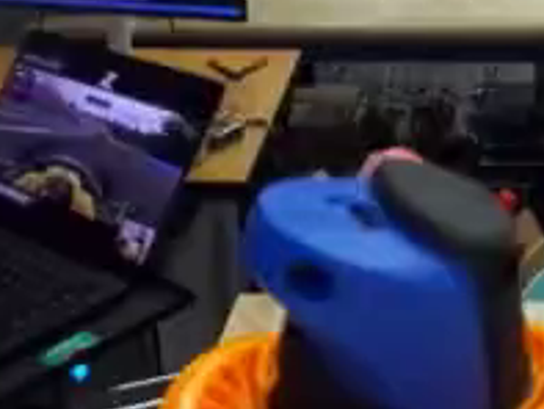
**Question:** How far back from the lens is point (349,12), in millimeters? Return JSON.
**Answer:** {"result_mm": 2486}

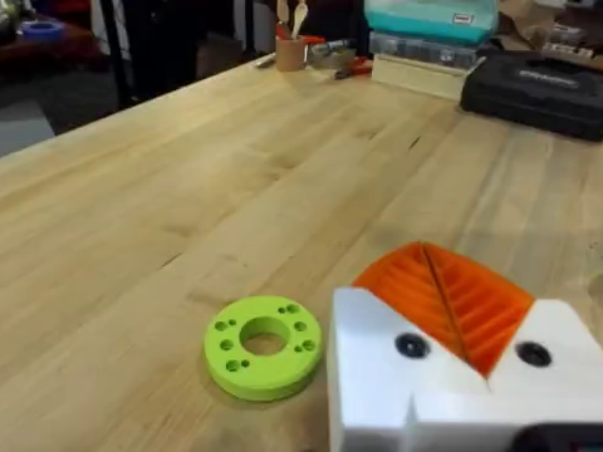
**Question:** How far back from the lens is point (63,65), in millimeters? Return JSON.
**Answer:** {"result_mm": 2729}

